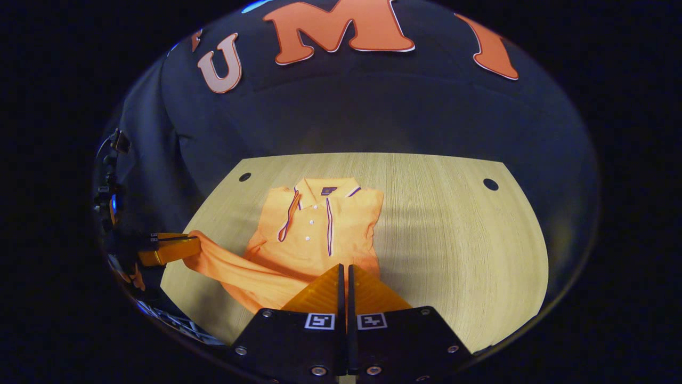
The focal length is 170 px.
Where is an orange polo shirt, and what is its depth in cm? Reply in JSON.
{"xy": [313, 235], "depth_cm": 33.9}
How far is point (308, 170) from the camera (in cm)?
53.0
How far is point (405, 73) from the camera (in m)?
0.283
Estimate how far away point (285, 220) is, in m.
0.371
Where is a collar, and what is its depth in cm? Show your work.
Location: (309, 187)
Edges: (301, 194), (355, 180)
Apparent span = √((355 − 301)² + (194 − 180)²) = 56 px
Physical span ≈ 14.3 cm
Depth = focal length × physical span ÷ apparent span = 170 × 14.3 ÷ 56 = 43.4 cm
